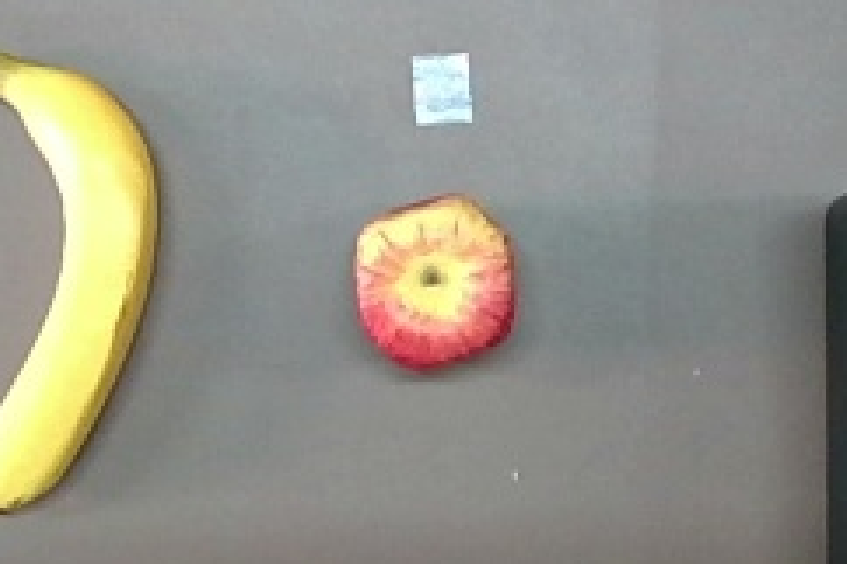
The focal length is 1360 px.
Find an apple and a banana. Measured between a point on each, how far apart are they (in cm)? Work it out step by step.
Apple: pixel (435, 260), depth ≈ 52.3 cm
Banana: pixel (92, 145), depth ≈ 54.9 cm
Offset in the image plane ≈ 14.8 cm
Depth offset = 54.9 − 52.3 = 2.6 cm
Total distance = √(offset in the image plane² + depth offset²) = √(14.8² + 2.6²) = 15.0 cm
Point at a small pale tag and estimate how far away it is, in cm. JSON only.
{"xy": [442, 75], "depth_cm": 58.1}
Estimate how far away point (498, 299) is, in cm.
52.4
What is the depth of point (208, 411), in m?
0.582
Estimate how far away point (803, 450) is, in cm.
58.7
